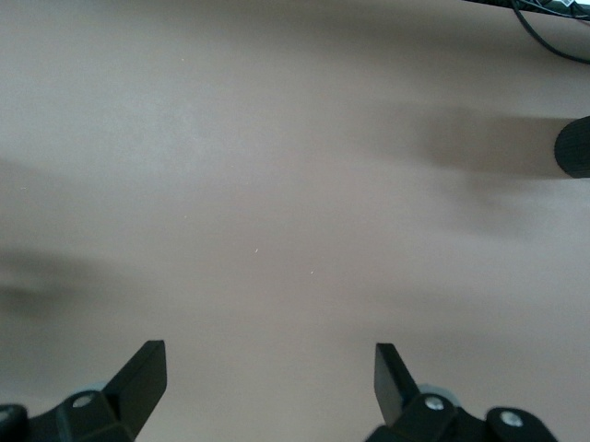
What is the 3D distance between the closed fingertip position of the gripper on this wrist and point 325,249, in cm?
43.4

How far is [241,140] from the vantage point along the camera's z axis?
0.584 meters

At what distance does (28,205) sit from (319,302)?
20.57 inches

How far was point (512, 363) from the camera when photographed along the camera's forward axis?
601 mm

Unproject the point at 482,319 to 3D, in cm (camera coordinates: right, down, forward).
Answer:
(31.2, 16.3, 59.6)

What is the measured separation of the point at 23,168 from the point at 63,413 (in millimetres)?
651

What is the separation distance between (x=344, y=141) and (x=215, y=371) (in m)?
0.449

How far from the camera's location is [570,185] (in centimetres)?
57.5

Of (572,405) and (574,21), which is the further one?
(572,405)

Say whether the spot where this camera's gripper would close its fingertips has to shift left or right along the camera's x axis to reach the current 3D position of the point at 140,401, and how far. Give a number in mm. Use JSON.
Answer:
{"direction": "left", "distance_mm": 45}

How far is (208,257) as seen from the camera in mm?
601

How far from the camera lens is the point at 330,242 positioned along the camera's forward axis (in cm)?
59.3

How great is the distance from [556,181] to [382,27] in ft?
1.238

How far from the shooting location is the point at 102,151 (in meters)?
0.591

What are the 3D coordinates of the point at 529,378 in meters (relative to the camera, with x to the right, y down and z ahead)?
(0.396, 0.266, 0.602)

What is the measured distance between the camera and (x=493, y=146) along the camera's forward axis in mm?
573

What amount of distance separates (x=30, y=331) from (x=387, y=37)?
783 mm

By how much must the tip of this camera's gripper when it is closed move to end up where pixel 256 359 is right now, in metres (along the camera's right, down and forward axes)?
(-0.059, 0.177, 0.449)

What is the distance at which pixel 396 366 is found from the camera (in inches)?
4.97

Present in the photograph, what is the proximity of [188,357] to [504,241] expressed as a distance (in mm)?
569

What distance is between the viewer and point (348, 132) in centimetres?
57.8

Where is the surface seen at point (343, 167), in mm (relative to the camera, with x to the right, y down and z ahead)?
(75, -90, 583)

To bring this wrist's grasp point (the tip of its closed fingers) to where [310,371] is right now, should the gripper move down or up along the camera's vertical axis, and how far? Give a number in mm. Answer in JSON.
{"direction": "down", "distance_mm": 197}

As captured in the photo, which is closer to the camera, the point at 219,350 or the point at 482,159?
the point at 482,159
